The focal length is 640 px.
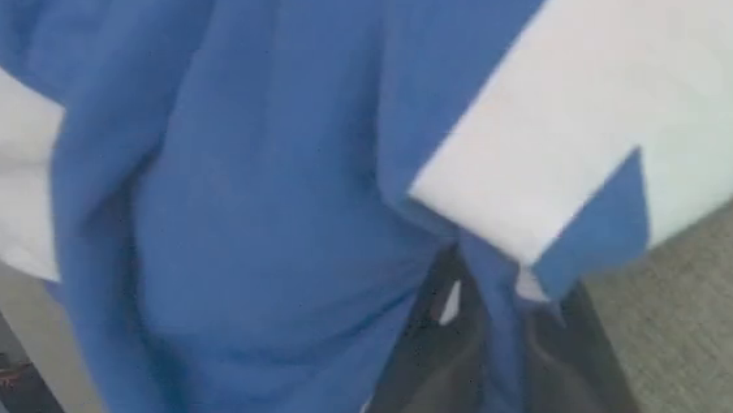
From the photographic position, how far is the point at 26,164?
0.18 metres

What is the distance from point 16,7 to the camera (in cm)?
14.8

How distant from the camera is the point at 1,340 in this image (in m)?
0.54

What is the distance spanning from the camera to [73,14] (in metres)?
0.14
